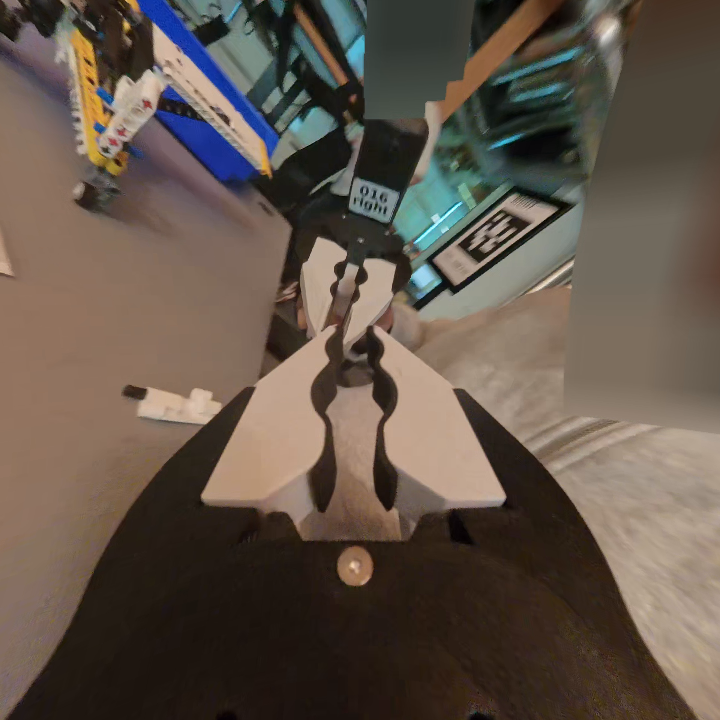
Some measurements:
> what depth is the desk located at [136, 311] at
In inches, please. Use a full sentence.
The estimated depth of the desk located at [136, 311] from the camera is 6.9 in.
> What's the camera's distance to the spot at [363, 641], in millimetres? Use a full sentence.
Relative to the camera, the spot at [363, 641] sits at a depth of 42 mm.
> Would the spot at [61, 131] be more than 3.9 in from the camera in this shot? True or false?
True.
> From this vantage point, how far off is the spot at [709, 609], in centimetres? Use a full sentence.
Looking through the camera, the spot at [709, 609] is about 11.9 cm away.
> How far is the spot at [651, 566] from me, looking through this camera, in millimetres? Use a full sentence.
Measured from the camera, the spot at [651, 566] is 134 mm away.
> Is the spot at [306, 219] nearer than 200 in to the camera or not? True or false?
True.
